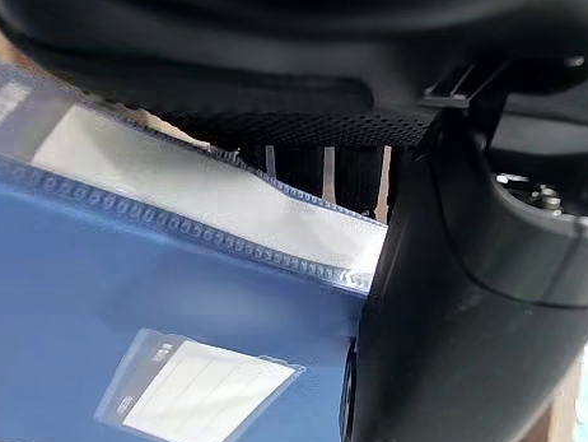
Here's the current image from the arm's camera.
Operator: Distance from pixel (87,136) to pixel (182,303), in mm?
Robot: About 45 millimeters apart.
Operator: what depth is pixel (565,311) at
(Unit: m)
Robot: Estimated at 0.057 meters.
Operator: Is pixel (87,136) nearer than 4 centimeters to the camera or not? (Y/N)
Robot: N
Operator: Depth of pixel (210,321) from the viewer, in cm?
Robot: 10.3 centimeters.
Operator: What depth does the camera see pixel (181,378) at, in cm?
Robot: Estimated at 12.1 centimeters.
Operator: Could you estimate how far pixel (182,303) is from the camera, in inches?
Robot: 3.9 inches or so.
